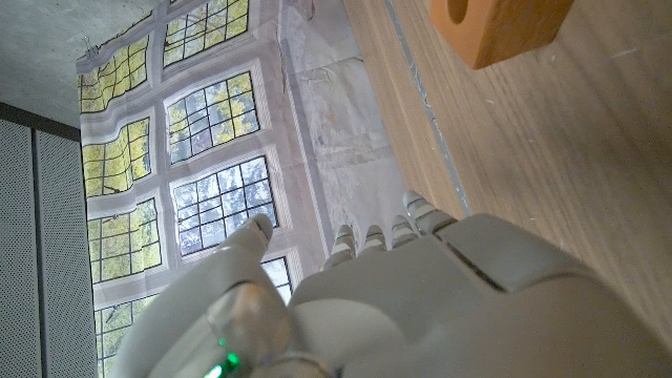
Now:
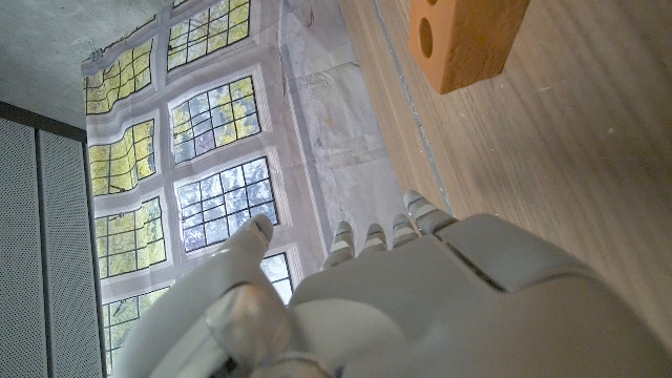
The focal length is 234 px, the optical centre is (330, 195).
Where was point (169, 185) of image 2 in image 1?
[165, 186]
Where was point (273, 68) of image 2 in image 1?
[273, 63]
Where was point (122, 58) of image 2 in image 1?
[117, 55]
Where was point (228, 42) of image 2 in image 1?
[226, 37]
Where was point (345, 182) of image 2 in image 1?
[349, 182]
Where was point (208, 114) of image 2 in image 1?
[205, 112]
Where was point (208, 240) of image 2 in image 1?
[205, 244]
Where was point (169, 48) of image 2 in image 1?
[166, 44]
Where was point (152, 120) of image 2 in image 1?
[148, 118]
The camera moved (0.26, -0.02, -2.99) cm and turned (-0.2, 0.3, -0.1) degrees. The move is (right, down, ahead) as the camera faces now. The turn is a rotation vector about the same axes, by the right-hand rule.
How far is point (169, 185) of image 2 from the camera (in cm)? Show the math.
Same point in image 1: (165, 186)
Lens distortion: small
Corrected for the turn = (165, 186) rotated by (0.2, -0.3, 0.1) degrees = (163, 185)
Shift in x = 163 − 169 = -6 px, too small to triangulate
Estimated depth ≈ 66.5 cm
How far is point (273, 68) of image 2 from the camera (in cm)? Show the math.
Same point in image 1: (273, 63)
Lens distortion: small, but non-square pixels can throw off triangulation
Estimated depth ≈ 65.4 cm
